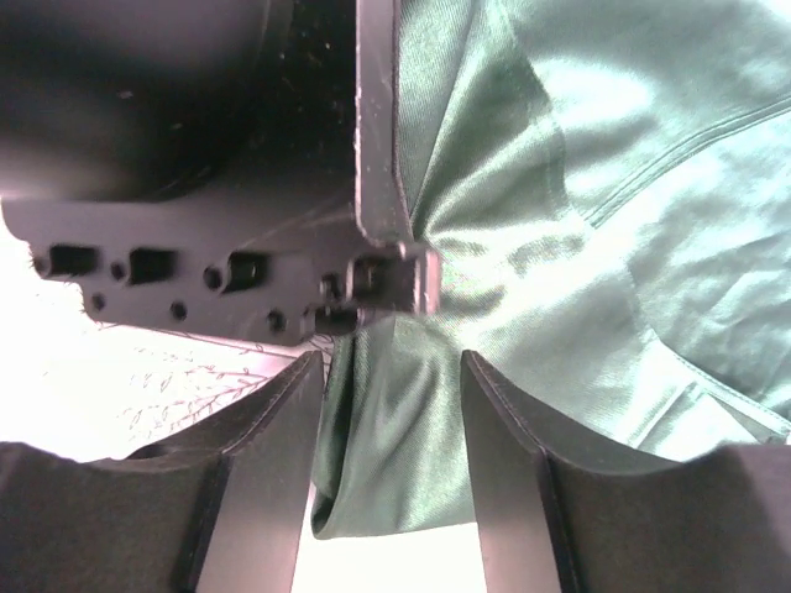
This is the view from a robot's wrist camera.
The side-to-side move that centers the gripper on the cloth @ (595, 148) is 3 in right.
